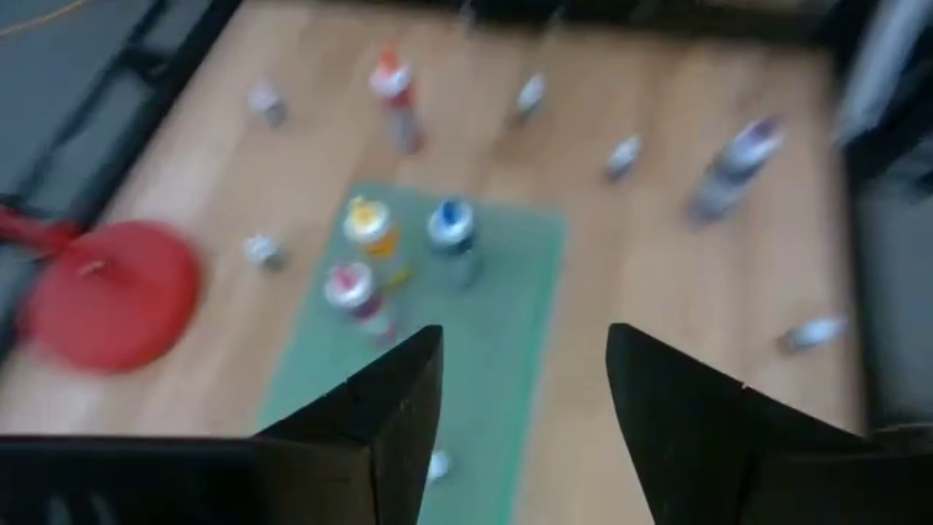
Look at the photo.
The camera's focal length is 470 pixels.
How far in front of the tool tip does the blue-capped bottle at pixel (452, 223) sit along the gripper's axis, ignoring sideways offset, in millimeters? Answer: 238 mm from the fingertips.
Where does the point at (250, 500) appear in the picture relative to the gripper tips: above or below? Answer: In the picture, the point at (250, 500) is below the gripper tips.
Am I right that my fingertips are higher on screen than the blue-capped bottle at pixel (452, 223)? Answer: No.
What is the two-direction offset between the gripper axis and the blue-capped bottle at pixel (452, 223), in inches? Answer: You'd move 1.0 in left and 1.3 in down.
